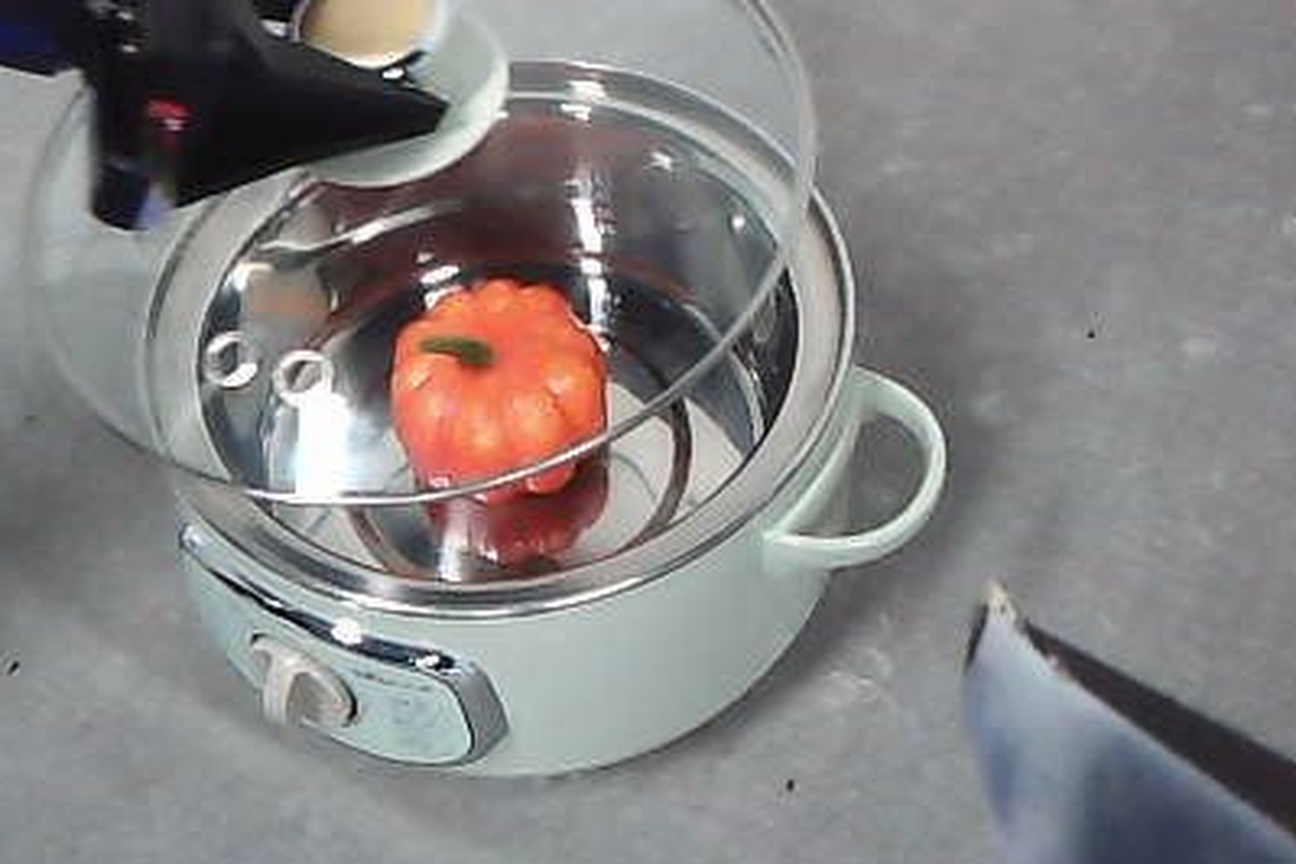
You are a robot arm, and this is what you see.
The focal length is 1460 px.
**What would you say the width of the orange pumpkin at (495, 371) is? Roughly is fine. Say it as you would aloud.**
Seventy-six millimetres.

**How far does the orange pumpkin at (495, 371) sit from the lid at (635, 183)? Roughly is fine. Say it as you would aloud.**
Ninety-four millimetres.

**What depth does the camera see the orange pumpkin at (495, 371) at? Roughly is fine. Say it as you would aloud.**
Five hundred seven millimetres.

